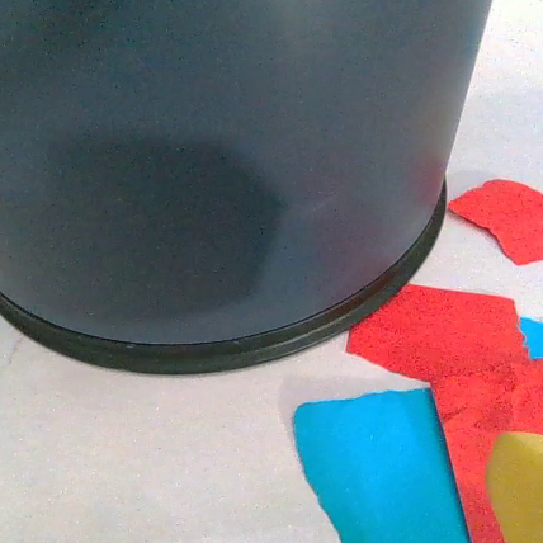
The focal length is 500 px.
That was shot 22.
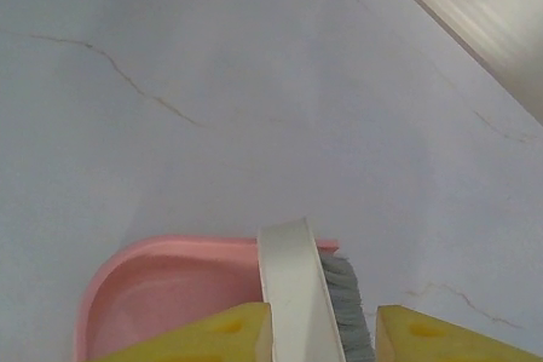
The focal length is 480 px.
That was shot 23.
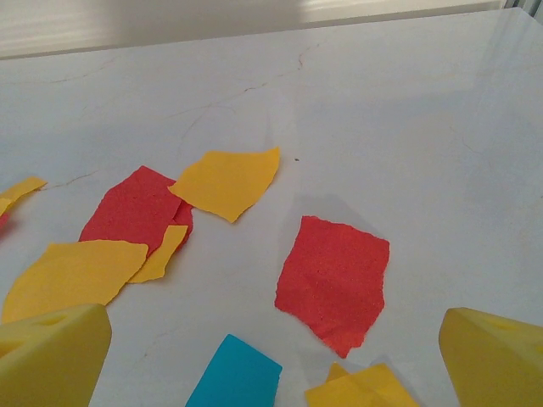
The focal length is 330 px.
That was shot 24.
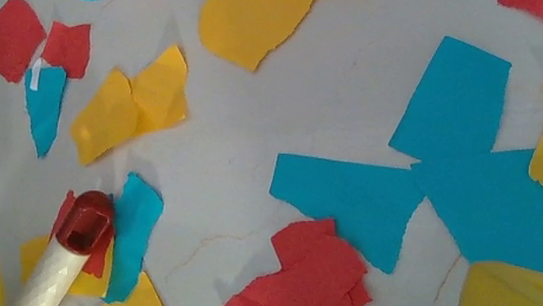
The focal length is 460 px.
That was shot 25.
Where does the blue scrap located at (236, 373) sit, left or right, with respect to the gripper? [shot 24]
left
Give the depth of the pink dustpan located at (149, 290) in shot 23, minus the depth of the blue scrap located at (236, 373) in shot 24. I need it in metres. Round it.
0.05
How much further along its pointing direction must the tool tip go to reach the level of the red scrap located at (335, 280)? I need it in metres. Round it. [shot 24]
0.07
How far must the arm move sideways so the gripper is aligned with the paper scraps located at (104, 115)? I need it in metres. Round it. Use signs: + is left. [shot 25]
0.08
